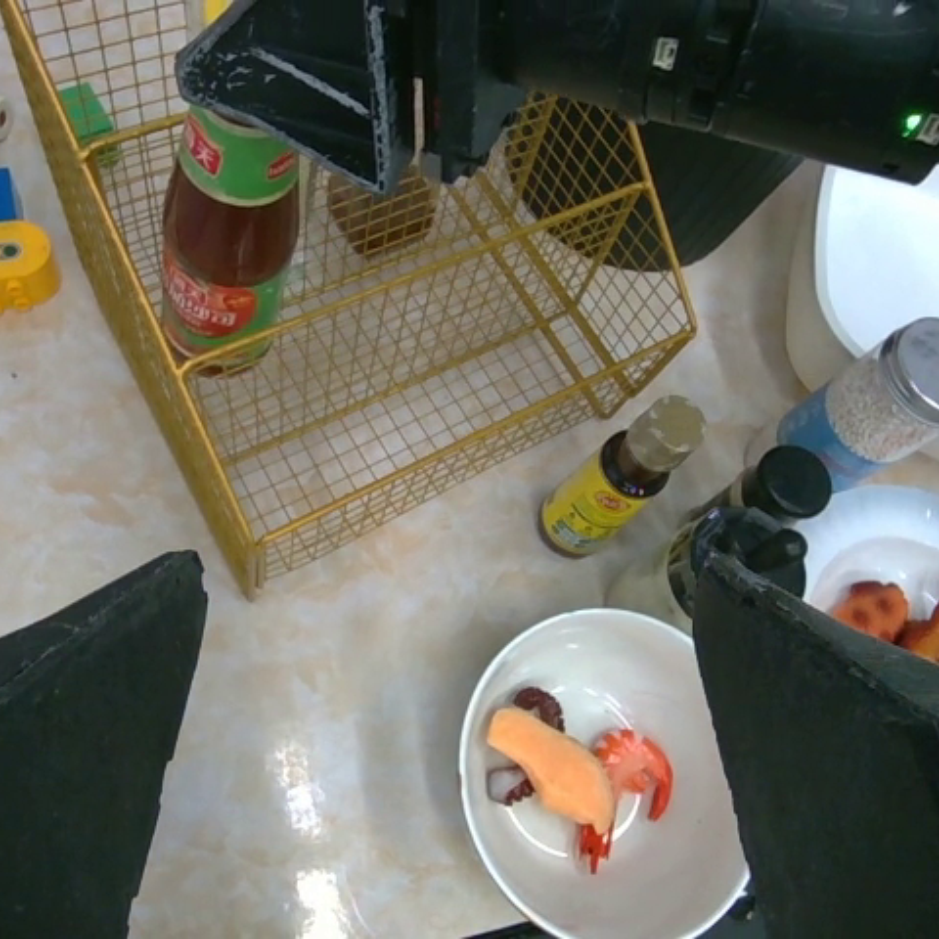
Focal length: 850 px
<question>which direction does the bottle at pixel (607, 490) need to be dragged to reach the silver-lidded jar at pixel (918, 386), right or left?
a: right
b: left</question>
<answer>a: right</answer>
<question>width of the bottle at pixel (607, 490) less than 83 mm?
a: Yes
b: No</question>
<answer>a: Yes</answer>
